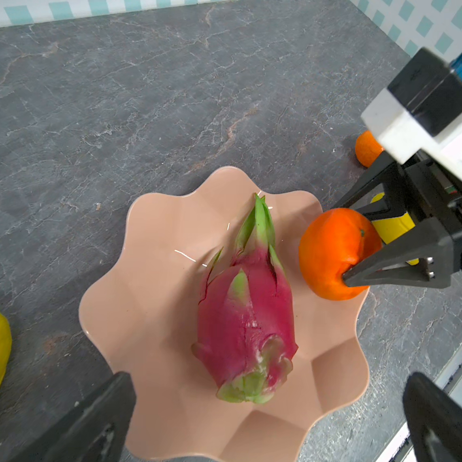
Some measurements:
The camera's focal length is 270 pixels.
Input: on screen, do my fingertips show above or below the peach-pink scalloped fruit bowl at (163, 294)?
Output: below
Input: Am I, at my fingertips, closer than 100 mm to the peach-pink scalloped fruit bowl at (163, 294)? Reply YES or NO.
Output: NO
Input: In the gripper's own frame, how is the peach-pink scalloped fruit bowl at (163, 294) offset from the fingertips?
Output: 100 mm left, then 83 mm down, then 156 mm forward
